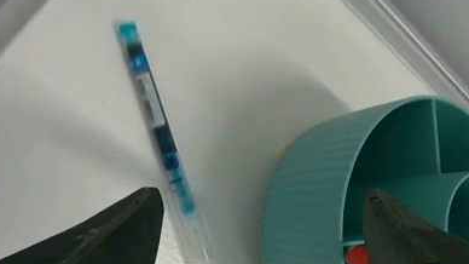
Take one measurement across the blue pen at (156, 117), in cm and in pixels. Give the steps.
Physical size ≈ 14.2 cm
Edge pixels: (128, 21), (199, 261)
Apparent size = sqrt((199 - 128)^2 + (261 - 21)^2) = 250 px
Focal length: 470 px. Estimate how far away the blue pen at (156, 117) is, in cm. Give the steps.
Depth = focal length * physical size / apparent size = 470 * 14.2 / 250 = 26.7 cm
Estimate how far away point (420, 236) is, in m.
0.099
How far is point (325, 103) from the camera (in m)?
0.344
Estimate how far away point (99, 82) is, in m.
0.256
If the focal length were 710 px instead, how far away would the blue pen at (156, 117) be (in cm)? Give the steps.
Depth = focal length * physical size / apparent size = 710 * 14.2 / 250 = 40.3 cm
